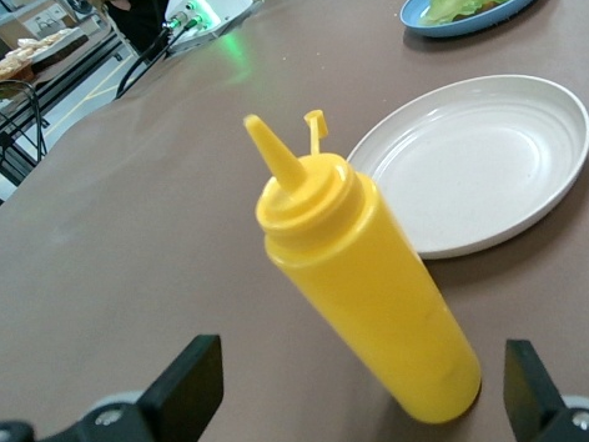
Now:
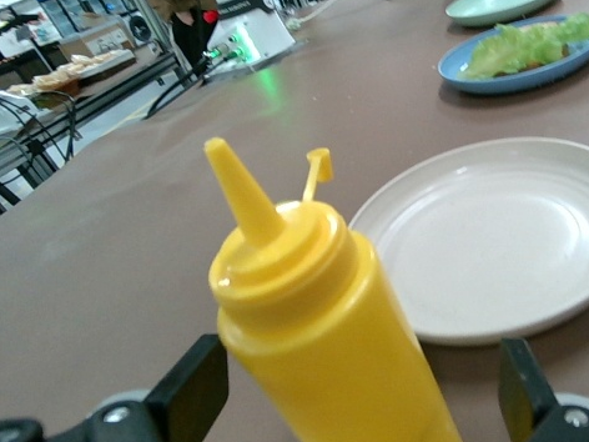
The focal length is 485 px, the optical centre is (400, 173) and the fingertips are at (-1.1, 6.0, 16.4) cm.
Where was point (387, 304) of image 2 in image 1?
[389, 223]
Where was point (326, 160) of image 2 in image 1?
[321, 119]
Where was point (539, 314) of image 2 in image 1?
[510, 224]
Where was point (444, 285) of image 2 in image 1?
[429, 212]
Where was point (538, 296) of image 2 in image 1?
[508, 211]
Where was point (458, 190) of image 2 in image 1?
[432, 130]
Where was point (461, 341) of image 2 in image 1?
[448, 254]
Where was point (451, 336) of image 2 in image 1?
[439, 251]
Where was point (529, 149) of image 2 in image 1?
[491, 86]
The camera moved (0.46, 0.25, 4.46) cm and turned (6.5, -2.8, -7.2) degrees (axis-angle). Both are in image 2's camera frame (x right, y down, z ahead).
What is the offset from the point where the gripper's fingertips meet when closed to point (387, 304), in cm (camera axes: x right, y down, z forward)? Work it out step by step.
In image 1: (389, 223)
Lens distortion: small
With the camera's turn undone = (389, 223) rotated by (-6.5, 2.8, 7.2) degrees = (403, 279)
Disparity in y = 279 - 304 = -25 px
Pixels from centre = 279 - 173 = 106 px
Depth = (focal length * move down - pixels from centre * move ahead) / disparity = (485 * 0.25 - 106 * 4.46) / (-25) = (121.25 - 472.76) / (-25) = -351.51 / (-25) = 14.1 cm
Right of the camera = (x - centre x) * depth / focal length = (387 - 400) * 14.1 / 485 = -0.4 cm
Down from the camera = (y - centre y) * depth / focal length = (304 - 173) * 14.1 / 485 = 3.8 cm
From the fingertips = (right, down, depth) - fingertips = (-0.4, 3.8, 14.1) - (-1.1, 6.0, 16.4) = (0.7, -2.2, -2.3) cm
Between the fingers? no
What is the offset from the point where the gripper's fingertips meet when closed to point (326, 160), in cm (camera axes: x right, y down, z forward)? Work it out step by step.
In image 1: (321, 119)
Lens distortion: small
With the camera's turn undone = (321, 119) rotated by (-6.5, 2.8, 7.2) degrees = (349, 166)
Disparity in x = 349 - 326 = 23 px
Pixels from centre = 349 - 400 = -51 px
Depth = (focal length * move right - pixels from centre * move ahead) / disparity = (485 * 0.46 - (-51) * 4.46) / 23 = (223.1 - (-227.46)) / 23 = 450.56 / 23 = 19.6 cm
Right of the camera = (x - centre x) * depth / focal length = (326 - 400) * 19.6 / 485 = -3.0 cm
Down from the camera = (y - centre y) * depth / focal length = (160 - 173) * 19.6 / 485 = -0.5 cm
From the fingertips = (right, down, depth) - fingertips = (-3.0, -0.5, 19.6) - (-1.1, 6.0, 16.4) = (-1.9, -6.5, 3.2) cm
Between the fingers? no
